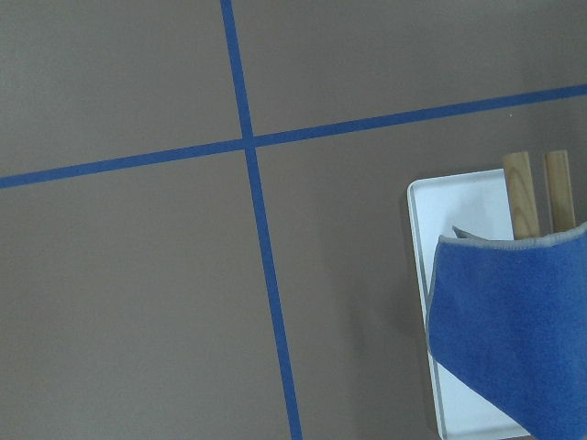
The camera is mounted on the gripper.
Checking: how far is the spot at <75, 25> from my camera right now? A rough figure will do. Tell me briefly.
Around 40 cm.

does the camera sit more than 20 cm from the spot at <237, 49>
Yes

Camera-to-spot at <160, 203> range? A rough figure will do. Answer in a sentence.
I'd estimate 39 cm.

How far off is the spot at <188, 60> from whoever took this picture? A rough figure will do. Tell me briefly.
Approximately 40 cm.

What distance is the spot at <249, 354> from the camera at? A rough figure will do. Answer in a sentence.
The spot at <249, 354> sits about 39 cm away.

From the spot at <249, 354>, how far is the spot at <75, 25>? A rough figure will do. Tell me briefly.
roughly 35 cm

